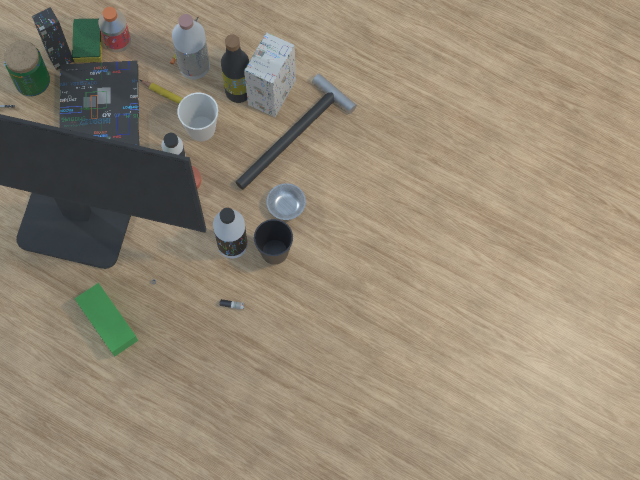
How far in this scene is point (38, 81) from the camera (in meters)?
2.872

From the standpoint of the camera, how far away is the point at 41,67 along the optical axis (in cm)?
284.9

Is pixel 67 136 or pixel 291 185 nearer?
pixel 67 136

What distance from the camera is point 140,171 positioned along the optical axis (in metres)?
2.421

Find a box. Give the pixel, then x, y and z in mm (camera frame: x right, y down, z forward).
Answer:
(270, 74), at (-103, -343, 2757)

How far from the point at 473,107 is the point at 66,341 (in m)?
1.009

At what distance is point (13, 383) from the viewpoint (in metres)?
2.711

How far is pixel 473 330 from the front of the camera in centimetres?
274.9

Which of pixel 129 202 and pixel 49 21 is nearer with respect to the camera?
pixel 129 202

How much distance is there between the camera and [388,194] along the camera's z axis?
284.9 cm

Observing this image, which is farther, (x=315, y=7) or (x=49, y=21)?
(x=315, y=7)

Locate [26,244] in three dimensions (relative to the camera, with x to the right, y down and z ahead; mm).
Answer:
(-617, 9, 2800)

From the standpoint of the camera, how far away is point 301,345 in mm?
2738

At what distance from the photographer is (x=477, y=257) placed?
2.802m

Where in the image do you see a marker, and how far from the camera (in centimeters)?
(162, 91), 291.3 centimeters

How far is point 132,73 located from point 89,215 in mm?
341

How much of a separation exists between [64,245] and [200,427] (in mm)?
486

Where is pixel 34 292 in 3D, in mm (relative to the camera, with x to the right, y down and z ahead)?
(-595, 109, 2776)

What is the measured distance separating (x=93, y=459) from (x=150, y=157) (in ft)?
2.238
